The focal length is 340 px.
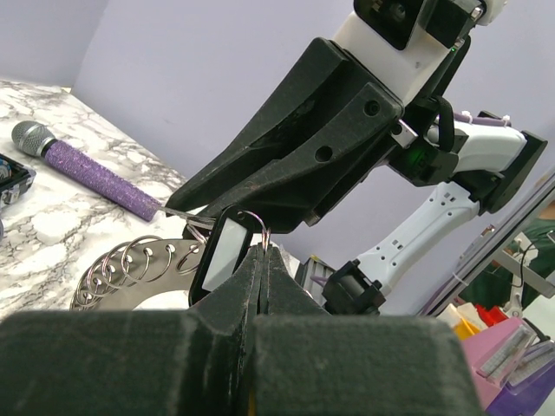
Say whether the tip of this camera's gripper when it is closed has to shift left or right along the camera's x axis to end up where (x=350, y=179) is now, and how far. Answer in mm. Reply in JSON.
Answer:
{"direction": "right", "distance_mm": 50}

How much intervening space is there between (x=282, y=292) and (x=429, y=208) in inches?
18.32

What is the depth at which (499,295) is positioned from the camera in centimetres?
135.9

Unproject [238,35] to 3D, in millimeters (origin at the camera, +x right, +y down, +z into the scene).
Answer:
(-92, -396, 759)

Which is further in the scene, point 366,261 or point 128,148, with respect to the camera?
point 128,148

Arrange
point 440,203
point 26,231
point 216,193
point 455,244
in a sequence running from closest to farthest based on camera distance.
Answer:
point 216,193
point 26,231
point 440,203
point 455,244

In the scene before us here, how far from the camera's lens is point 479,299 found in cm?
137.9

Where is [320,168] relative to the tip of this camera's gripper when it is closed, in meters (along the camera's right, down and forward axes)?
(0.029, -0.043, 0.039)

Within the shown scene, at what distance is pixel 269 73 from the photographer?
0.766 meters

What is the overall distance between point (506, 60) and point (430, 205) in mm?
405

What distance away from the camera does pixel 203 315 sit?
7.5cm

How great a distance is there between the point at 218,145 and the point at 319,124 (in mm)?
667

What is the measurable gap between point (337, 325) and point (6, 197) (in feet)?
1.562

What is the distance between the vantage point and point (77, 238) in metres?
0.439

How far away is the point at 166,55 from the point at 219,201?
76.7 cm

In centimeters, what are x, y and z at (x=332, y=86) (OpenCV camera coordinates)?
(2.8, -6.8, 18.3)

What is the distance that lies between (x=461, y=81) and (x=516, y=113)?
12.8cm

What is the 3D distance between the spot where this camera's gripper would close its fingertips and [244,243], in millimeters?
11

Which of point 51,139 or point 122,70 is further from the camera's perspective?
point 122,70

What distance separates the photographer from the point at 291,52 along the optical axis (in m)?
0.748

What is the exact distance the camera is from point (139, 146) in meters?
0.800

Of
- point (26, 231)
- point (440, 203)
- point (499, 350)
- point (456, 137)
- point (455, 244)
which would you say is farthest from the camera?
point (455, 244)

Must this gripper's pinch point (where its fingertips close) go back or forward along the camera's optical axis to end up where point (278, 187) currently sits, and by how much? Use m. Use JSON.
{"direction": "forward", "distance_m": 0.033}

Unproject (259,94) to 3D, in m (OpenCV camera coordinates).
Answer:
(-0.046, -0.272, 0.780)

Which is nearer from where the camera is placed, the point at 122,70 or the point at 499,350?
the point at 499,350

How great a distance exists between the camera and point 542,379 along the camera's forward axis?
27.57 inches

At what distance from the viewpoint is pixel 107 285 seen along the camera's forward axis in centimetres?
16.6
